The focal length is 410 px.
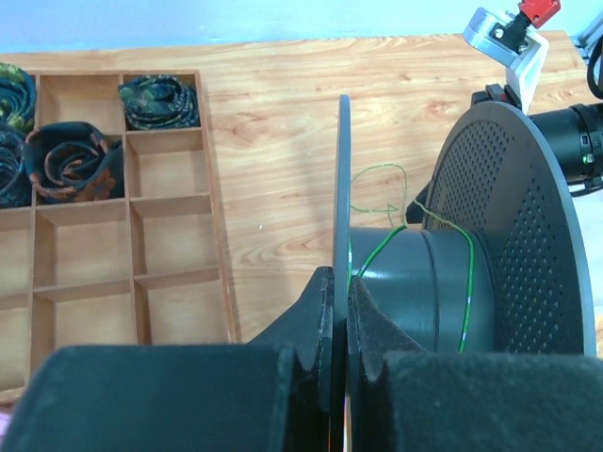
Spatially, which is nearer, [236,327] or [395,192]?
[236,327]

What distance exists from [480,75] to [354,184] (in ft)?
1.087

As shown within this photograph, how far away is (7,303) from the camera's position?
1.349 ft

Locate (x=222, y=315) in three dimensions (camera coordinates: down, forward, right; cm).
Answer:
(9.7, 44.9, -8.3)

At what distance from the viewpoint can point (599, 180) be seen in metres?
0.281

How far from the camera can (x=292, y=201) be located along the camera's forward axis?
0.520 meters

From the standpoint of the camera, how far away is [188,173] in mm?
511

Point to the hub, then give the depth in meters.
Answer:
[416, 287], 0.157 meters

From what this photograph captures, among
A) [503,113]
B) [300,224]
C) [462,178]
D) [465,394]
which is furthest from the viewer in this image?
[300,224]

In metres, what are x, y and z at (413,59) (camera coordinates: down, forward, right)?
(-0.274, 0.655, 0.185)

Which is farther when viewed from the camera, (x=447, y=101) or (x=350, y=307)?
(x=447, y=101)

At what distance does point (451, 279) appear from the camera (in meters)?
0.157

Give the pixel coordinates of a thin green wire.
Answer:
(470, 280)

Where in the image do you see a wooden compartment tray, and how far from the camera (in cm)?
[227,282], 42.3 cm

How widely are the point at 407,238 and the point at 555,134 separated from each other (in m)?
0.185

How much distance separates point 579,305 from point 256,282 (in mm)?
397

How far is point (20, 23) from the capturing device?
20.54 inches

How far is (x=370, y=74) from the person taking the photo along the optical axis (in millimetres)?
628

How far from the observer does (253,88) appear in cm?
58.2

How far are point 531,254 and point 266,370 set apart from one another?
118mm
